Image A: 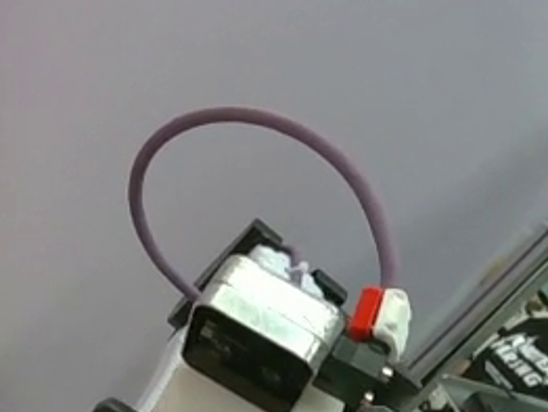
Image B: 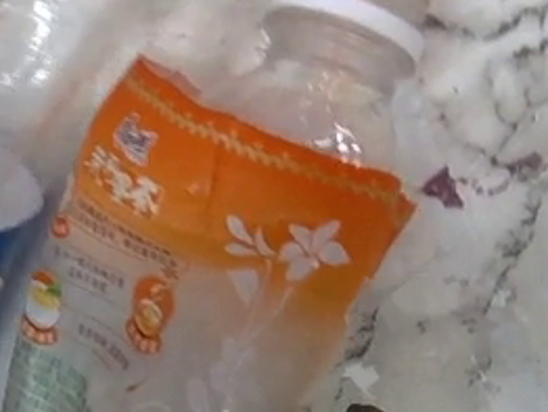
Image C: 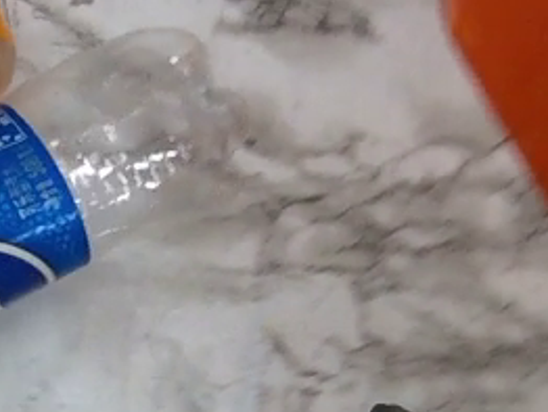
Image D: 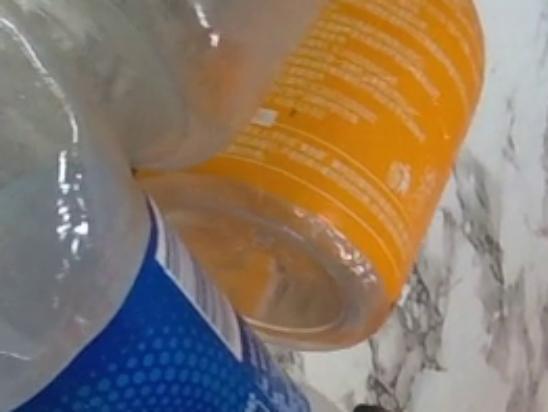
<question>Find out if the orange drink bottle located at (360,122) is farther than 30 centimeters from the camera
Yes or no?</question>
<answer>No</answer>
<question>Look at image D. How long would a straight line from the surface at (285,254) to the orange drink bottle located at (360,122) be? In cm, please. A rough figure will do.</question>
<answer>Around 3 centimeters</answer>
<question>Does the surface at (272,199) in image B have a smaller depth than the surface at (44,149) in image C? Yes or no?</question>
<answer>Yes</answer>
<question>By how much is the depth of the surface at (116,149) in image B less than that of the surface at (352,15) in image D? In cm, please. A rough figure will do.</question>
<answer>4 centimeters</answer>
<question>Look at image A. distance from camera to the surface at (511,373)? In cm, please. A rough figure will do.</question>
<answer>Around 181 centimeters</answer>
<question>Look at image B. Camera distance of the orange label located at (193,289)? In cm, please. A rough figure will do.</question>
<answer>Around 14 centimeters</answer>
